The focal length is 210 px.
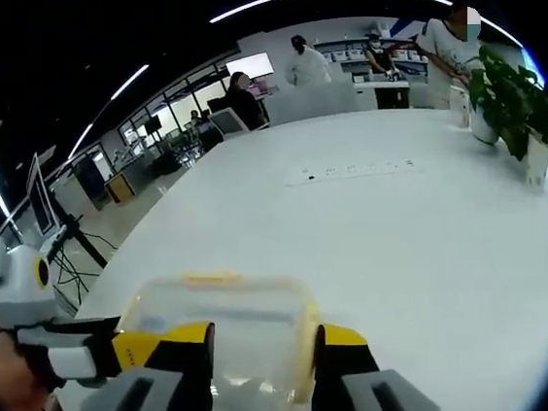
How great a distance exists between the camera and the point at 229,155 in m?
0.738

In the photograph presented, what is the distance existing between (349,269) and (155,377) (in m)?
0.203

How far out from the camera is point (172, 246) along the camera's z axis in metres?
0.350

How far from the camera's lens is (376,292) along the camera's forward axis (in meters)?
0.170

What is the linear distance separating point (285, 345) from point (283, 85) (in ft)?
15.925

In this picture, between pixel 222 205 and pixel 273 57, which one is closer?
pixel 222 205

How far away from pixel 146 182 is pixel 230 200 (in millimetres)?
4872

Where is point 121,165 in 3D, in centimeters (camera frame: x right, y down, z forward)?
(-382.2, -113.6, 409.5)

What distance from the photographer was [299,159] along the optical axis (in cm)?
49.2

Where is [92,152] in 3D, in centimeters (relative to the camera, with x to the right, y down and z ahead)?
(-519.7, -176.7, 406.8)

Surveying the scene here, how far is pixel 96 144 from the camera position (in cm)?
414.4

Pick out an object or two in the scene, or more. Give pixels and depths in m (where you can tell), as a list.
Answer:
- container (225,337): 0.155 m
- potted plant (517,99)

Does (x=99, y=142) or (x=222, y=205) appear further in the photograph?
(x=99, y=142)

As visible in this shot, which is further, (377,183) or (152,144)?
(152,144)

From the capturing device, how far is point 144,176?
4.198 m

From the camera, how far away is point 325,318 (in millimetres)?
167

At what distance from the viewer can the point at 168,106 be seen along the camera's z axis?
471.5cm

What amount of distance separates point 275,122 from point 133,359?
3.278 feet
